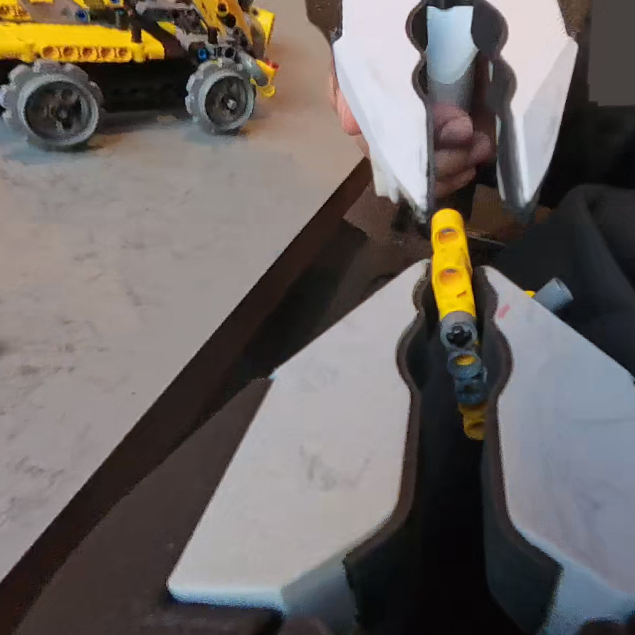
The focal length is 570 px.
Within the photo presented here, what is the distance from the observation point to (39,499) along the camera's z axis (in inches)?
6.83

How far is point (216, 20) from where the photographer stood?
1.186 ft

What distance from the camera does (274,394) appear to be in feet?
0.317

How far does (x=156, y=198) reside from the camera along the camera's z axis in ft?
0.949

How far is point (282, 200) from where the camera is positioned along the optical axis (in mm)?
306

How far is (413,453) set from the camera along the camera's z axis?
81mm

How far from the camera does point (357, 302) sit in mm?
382
